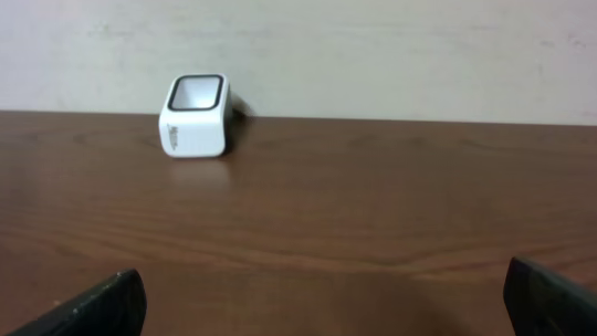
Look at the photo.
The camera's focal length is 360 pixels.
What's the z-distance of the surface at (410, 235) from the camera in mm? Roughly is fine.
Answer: 361 mm
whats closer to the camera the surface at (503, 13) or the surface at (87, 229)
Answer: the surface at (87, 229)
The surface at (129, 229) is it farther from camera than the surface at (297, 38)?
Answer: nope
